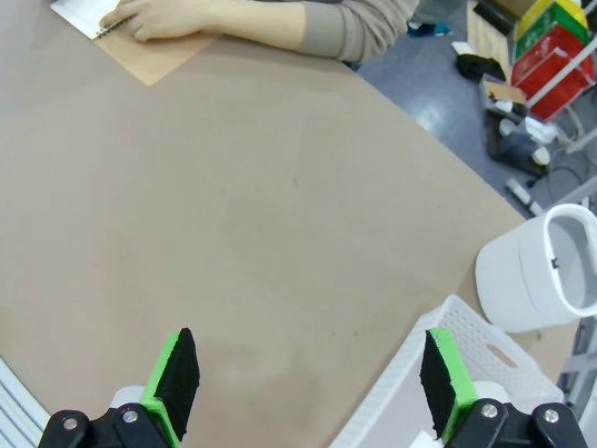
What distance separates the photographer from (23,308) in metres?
0.367

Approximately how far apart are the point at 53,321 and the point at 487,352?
1.580 feet

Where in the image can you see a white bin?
(539, 272)

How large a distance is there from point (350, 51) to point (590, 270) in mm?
448

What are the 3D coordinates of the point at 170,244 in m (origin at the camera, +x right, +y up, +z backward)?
(-0.141, -0.022, -0.430)

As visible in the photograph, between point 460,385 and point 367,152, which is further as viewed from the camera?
point 367,152

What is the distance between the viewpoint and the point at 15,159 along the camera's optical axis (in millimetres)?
418

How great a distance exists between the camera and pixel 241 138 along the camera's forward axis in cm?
49.2

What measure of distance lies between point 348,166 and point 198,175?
0.188 metres

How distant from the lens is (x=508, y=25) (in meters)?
2.123

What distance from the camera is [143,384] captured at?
0.373m

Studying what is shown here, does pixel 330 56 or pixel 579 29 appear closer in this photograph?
pixel 330 56

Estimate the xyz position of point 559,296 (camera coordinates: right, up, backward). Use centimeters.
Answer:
(27.1, -7.5, -35.5)

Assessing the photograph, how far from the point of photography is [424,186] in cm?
52.5

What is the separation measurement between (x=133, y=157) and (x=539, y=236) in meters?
0.471

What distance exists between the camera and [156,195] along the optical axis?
444 mm

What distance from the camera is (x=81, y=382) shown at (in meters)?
0.358

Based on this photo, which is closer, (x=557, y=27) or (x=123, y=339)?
(x=123, y=339)
